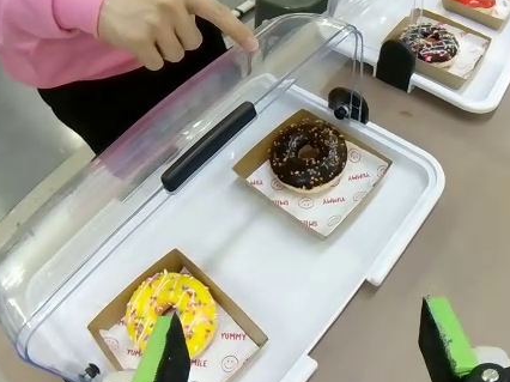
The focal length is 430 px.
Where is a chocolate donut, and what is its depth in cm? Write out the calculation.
Position in the image: (308, 152)
Edges: (269, 156), (346, 156)
Size in pixels = 346 − 269 = 77 px
Actual size ≈ 9.0 cm
Depth = focal length × actual size / size in pixels = 430 × 9.0 / 77 = 50.3 cm
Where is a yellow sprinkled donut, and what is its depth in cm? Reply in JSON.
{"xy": [162, 291], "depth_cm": 41.5}
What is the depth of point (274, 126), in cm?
57.3
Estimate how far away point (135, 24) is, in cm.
31.8
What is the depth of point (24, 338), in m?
0.256
